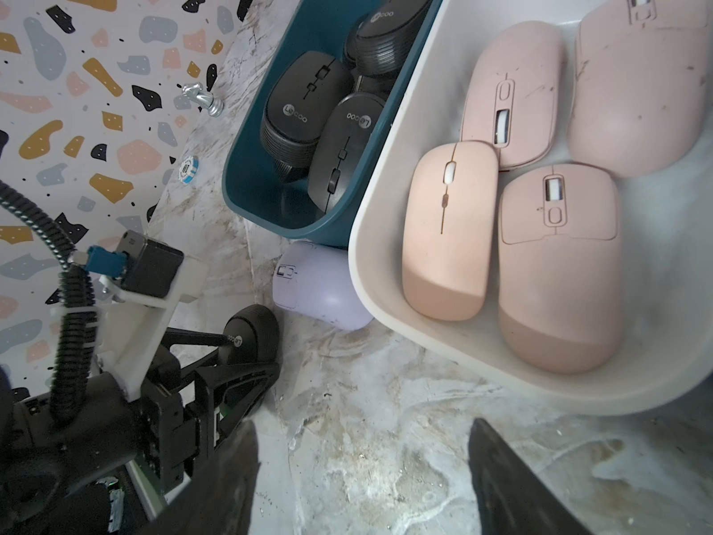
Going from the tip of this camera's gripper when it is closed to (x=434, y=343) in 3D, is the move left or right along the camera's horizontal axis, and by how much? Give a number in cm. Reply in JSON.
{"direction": "right", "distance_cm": 3.4}

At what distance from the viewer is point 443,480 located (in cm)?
18.3

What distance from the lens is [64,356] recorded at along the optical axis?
0.166 metres

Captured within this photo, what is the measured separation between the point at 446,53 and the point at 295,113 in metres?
0.118

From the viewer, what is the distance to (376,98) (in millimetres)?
219

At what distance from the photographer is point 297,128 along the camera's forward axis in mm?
240

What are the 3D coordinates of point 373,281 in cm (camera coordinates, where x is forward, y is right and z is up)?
(18.3, 1.1, -0.8)

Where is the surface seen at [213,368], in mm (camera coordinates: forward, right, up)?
(212, -99, -66)

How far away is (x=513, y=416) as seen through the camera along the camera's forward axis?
172mm

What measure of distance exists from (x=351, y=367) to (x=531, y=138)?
0.193m

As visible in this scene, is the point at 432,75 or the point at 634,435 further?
the point at 432,75

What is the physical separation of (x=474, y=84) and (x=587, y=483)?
8.93 inches

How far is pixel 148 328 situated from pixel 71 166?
44.5 cm

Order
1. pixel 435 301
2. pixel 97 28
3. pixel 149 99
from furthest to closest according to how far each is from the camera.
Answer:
1. pixel 149 99
2. pixel 97 28
3. pixel 435 301

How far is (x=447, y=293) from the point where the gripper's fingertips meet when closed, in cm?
11.3

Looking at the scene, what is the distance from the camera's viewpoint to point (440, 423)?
192 mm

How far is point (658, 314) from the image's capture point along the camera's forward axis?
14.2 centimetres

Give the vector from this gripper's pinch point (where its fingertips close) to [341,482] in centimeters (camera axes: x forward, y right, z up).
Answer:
(12.1, -1.4, -9.4)

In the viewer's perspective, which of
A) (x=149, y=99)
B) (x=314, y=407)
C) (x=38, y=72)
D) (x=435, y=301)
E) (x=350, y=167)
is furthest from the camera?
(x=149, y=99)

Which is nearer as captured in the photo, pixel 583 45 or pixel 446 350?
pixel 446 350

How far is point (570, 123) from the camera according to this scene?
17.7cm

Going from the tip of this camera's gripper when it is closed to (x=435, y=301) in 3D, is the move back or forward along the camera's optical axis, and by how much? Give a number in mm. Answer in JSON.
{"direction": "forward", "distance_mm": 98}

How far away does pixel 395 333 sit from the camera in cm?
22.3

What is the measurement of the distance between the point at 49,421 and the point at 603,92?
0.344 m

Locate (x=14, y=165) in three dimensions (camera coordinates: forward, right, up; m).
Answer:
(0.425, -0.473, 0.132)

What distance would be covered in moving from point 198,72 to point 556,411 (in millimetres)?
687

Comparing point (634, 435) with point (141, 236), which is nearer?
point (634, 435)
